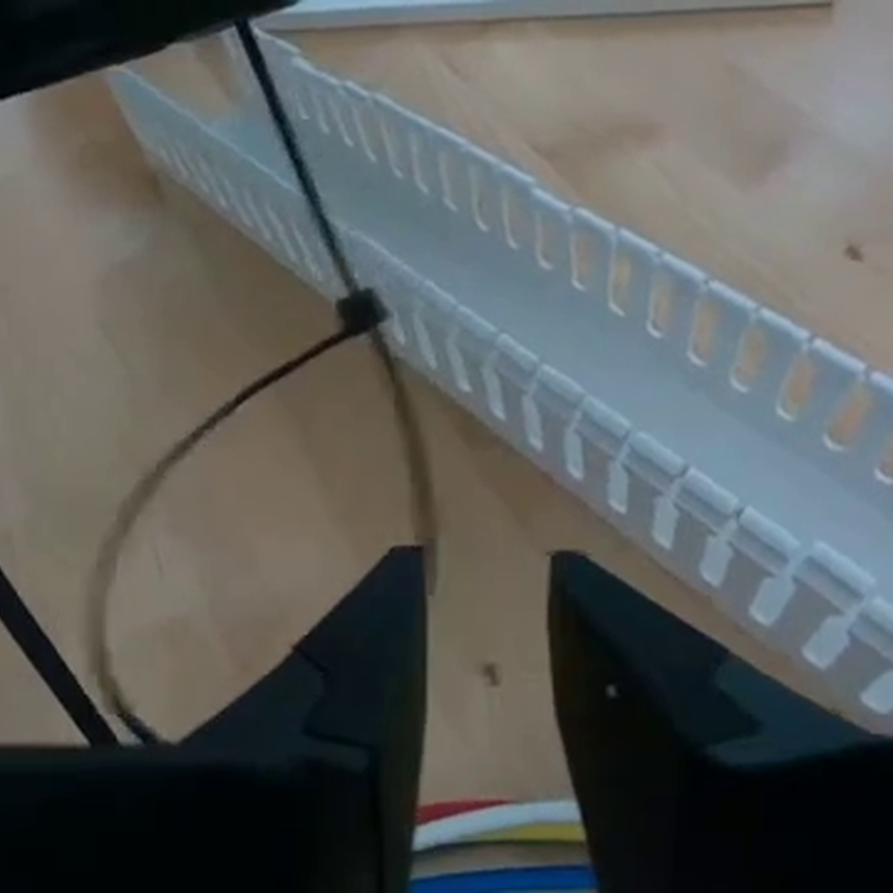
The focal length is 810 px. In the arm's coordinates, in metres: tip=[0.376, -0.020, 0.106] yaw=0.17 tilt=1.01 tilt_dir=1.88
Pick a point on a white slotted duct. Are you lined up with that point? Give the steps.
White slotted duct: at (546, 308)
Where the gripper would land if it went straight down: (532, 784)
Error right in the picture ≈ 0.019 m
Error up in the picture ≈ 0.147 m
Picture right, in the arm's axes = (cos(yaw), sin(yaw)) = (cos(0.17), sin(0.17)) = (0.986, 0.169)
Picture up, in the arm's axes = (-sin(yaw), cos(yaw)) = (-0.169, 0.986)
Move = error right * picture right + error up * picture up = 0.019 * (0.986, 0.169) + 0.147 * (-0.169, 0.986) = (-0.006, 0.148) m
Goal = tip + move = (0.376, -0.020) + (-0.006, 0.148) = (0.370, 0.128) m
Length of the move = sqrt((-0.006)^2 + 0.148^2) = 0.148 m
Lined up (within 0.02 m)? 0.148 >= 0.02, so no
